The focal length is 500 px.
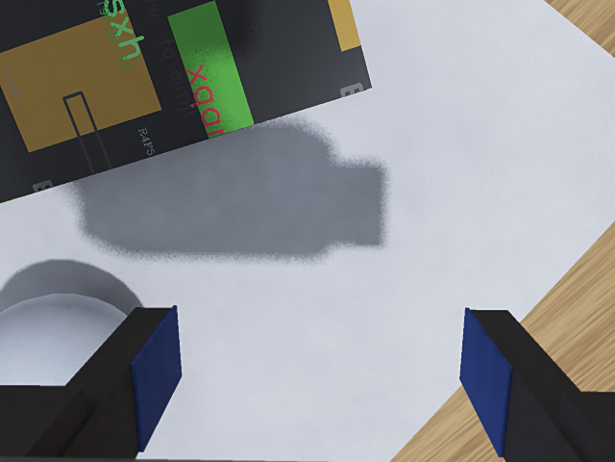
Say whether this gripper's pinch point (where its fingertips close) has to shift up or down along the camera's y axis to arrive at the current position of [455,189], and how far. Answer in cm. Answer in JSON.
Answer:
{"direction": "up", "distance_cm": 4.5}

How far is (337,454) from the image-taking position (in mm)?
235

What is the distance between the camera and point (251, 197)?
20.7 centimetres

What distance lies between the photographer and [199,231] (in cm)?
21.2

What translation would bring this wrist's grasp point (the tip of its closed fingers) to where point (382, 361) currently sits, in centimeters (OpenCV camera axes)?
(3.0, 2.9, 9.4)

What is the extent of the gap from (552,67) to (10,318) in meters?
0.22

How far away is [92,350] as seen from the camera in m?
0.17

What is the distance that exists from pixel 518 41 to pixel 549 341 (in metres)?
0.12

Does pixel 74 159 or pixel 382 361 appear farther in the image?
pixel 382 361

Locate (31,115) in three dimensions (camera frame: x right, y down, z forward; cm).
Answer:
(-9.3, -3.9, 16.9)

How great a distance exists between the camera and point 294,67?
0.525 feet

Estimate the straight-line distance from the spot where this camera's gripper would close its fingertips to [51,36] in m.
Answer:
0.13

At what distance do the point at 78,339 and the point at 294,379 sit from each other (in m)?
0.10

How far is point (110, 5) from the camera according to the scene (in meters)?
0.16

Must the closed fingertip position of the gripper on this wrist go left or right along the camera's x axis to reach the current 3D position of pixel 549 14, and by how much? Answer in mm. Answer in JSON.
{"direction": "right", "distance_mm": 85}

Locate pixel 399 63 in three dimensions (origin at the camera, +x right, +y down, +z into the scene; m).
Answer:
(0.035, -0.064, 0.190)

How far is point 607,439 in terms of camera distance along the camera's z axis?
6.7 cm

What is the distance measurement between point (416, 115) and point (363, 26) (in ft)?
0.13

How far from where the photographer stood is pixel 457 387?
0.22 m

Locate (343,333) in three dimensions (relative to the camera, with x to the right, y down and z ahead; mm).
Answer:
(16, 45, 220)

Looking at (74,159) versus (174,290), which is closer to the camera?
(74,159)

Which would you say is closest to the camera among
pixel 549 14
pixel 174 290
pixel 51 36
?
pixel 51 36

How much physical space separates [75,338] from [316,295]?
0.311ft

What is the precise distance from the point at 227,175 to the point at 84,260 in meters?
0.07

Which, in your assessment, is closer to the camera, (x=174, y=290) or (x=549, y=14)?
(x=549, y=14)

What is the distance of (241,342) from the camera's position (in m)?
0.22

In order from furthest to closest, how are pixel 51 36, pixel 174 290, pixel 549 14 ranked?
pixel 174 290 > pixel 549 14 > pixel 51 36
